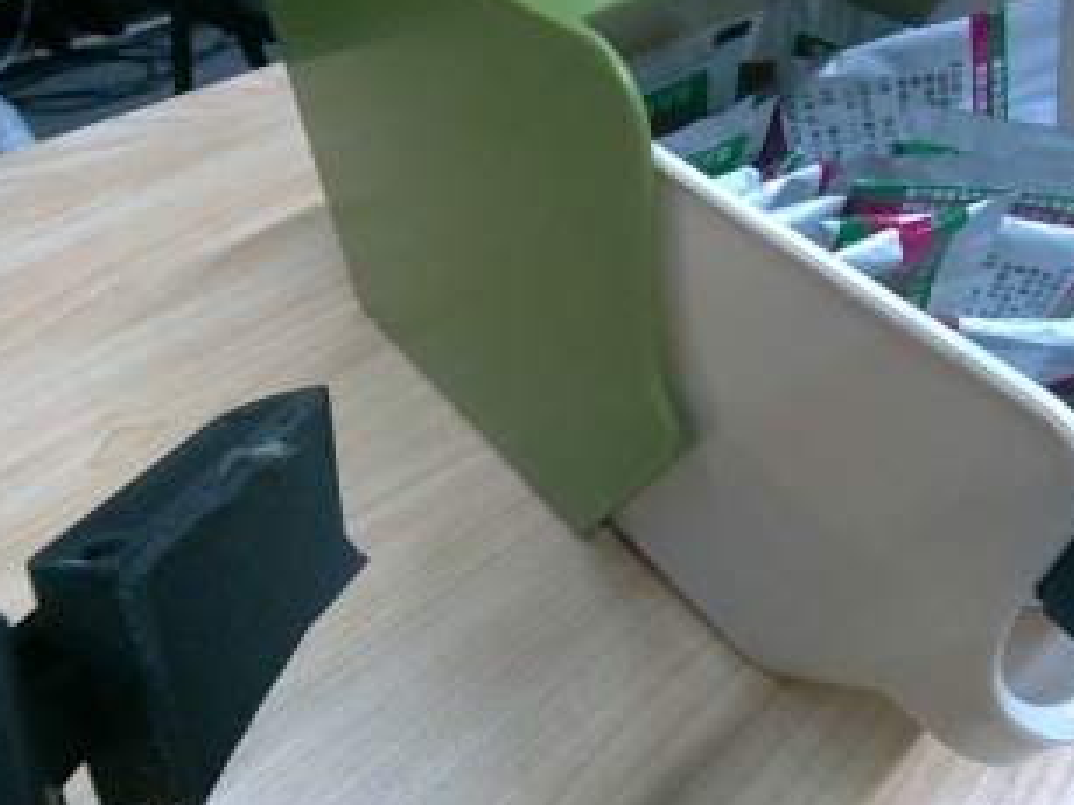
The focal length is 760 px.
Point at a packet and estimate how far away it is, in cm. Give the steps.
Pixel: (970, 61)
Edges: (782, 106), (1057, 55)
Size in the image = sqrt((1057 - 782)^2 + (106 - 55)^2) = 280 px
True size ≈ 6.3 cm
Distance from the camera = focal length * true size / size in the image = 760 * 6.3 / 280 = 17.1 cm
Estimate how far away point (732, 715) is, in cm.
16.8
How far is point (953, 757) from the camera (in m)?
0.162
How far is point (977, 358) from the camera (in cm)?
7.5
